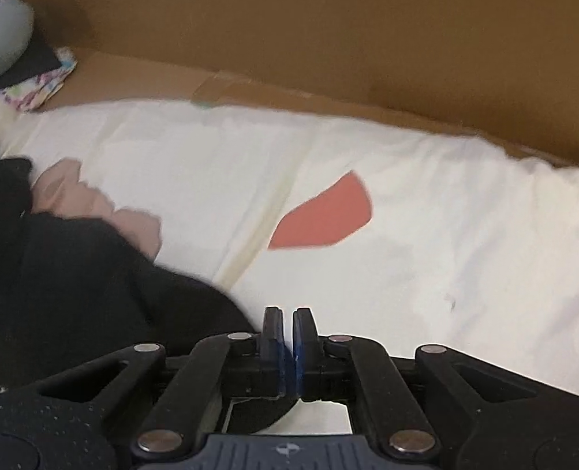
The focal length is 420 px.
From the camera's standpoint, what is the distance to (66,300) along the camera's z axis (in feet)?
0.951

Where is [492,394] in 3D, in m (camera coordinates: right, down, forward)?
(0.041, 0.033, 0.076)

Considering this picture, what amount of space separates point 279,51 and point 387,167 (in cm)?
16.1

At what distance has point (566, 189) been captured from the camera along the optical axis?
25.0 centimetres

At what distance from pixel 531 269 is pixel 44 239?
1.228ft

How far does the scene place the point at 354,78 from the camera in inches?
13.68

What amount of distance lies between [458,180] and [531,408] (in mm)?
247

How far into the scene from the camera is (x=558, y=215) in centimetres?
24.2

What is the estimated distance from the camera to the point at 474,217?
0.267 m

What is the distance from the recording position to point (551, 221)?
0.242 metres

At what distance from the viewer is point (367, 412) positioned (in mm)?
69

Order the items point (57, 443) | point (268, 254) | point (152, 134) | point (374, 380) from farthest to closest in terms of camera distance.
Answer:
point (152, 134), point (268, 254), point (374, 380), point (57, 443)

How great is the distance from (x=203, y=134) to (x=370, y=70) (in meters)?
0.164

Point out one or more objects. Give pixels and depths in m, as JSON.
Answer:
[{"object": "sheet", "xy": [439, 228], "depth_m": 0.273}, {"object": "cardboard wall", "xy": [381, 15], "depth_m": 0.276}]

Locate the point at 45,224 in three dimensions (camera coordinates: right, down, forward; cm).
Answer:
(-22.1, -0.7, 34.4)

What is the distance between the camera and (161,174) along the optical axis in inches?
14.55

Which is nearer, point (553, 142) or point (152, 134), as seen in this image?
point (553, 142)
